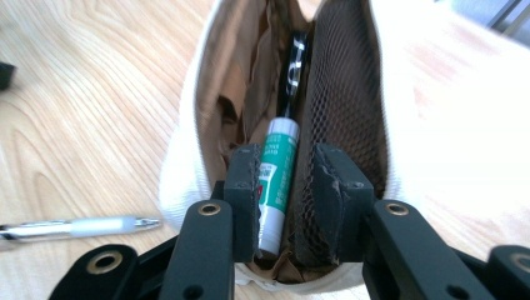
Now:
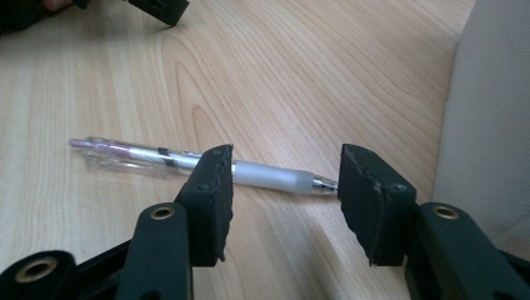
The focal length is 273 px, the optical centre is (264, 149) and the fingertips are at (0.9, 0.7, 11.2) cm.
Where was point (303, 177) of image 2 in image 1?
[126, 221]
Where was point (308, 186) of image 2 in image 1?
[131, 227]
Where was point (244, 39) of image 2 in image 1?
[82, 94]
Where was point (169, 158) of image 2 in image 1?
[6, 232]
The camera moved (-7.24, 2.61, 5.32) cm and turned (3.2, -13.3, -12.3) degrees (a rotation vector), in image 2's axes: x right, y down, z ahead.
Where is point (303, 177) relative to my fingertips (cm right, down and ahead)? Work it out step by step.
Same point in image 1: (126, 221)
Lens distortion: small
Corrected for the turn = (126, 221) rotated by (-3.2, 13.3, 12.3) degrees = (184, 208)
Parallax in x = 184 − 303 = -119 px
Pixels from centre = 184 − 264 = -80 px
Depth = (focal length × move right − pixels from centre × move ahead) ÷ parallax = (273 × (-7.24) − (-80) × 5.32) ÷ (-119) = (-1976.52 − (-425.6)) ÷ (-119) = -1550.92 ÷ (-119) = 13.0 cm
Right of the camera = (x − centre x) × depth ÷ focal length = (303 − 264) × 13.0 ÷ 273 = 1.9 cm
Down from the camera = (y − centre y) × depth ÷ focal length = (177 − 149) × 13.0 ÷ 273 = 1.3 cm
Offset = (right, down, depth) − fingertips = (1.9, 1.3, 13.0) − (0.9, 0.7, 11.2) = (1.0, 0.6, 1.8) cm
Would closing now pinch that exact spot? maybe
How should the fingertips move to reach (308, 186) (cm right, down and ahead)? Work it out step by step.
Same point in image 1: (131, 227)
Lens distortion: small
Corrected for the turn = (131, 227) rotated by (-3.2, 13.3, 12.3) degrees = (187, 215)
Parallax in x = 187 − 308 = -121 px
Pixels from centre = 187 − 264 = -77 px
Depth = (focal length × move right − pixels from centre × move ahead) ÷ parallax = (273 × (-7.24) − (-77) × 5.32) ÷ (-121) = (-1976.52 − (-409.64)) ÷ (-121) = -1566.88 ÷ (-121) = 12.9 cm
Right of the camera = (x − centre x) × depth ÷ focal length = (308 − 264) × 12.9 ÷ 273 = 2.1 cm
Down from the camera = (y − centre y) × depth ÷ focal length = (186 − 149) × 12.9 ÷ 273 = 1.7 cm
Offset = (right, down, depth) − fingertips = (2.1, 1.7, 12.9) − (0.9, 0.7, 11.2) = (1.2, 1.0, 1.7) cm
Would closing now pinch that exact spot? maybe
